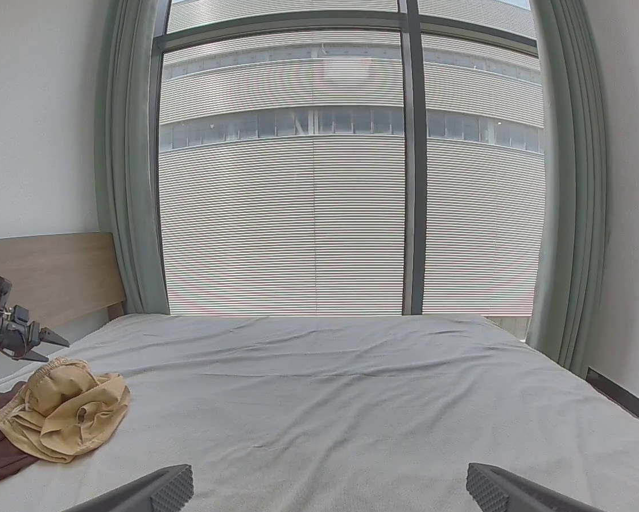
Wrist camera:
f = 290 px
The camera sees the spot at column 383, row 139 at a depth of 1.58 m.
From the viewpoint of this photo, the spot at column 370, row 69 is 1.56 m away.
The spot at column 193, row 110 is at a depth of 1.61 m.
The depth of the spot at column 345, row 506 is 0.33 m.
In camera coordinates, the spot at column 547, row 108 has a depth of 1.30 m.
